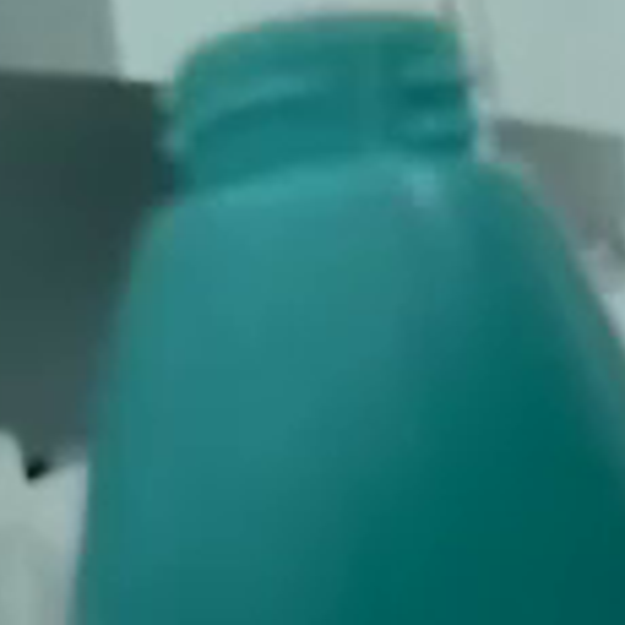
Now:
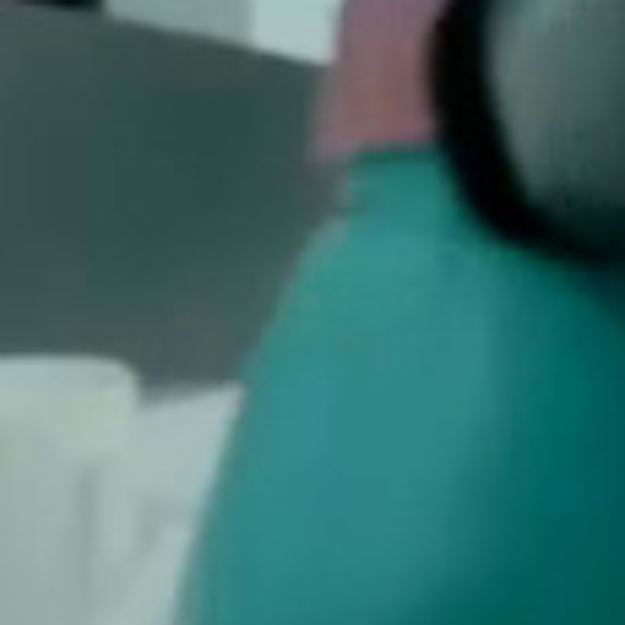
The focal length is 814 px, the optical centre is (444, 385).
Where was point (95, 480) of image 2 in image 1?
out of view
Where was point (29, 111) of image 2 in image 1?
out of view
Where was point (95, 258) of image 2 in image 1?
out of view
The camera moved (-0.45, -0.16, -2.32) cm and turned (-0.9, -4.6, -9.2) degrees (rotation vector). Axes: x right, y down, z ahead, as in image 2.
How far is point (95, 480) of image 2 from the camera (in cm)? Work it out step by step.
In image 1: out of view, so can't triangulate
Depth by eye ≈ 21.7 cm
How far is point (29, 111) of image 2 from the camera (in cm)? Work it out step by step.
In image 1: out of view, so can't triangulate
Depth by eye ≈ 41.7 cm
